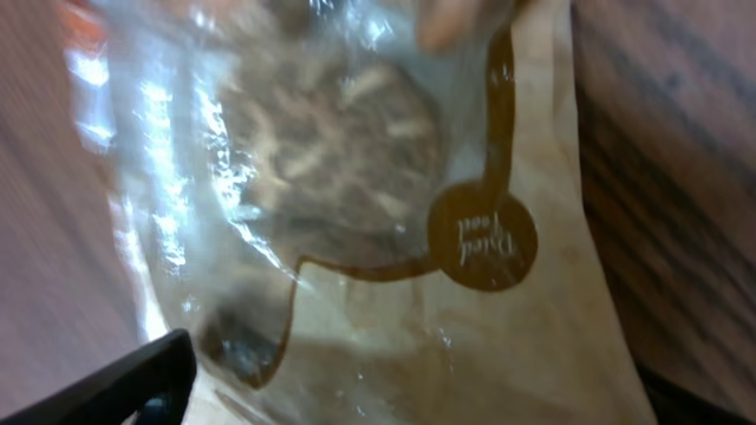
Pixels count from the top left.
the packet at pixel (352,235) from gripper fingertips - 3.1 centimetres.
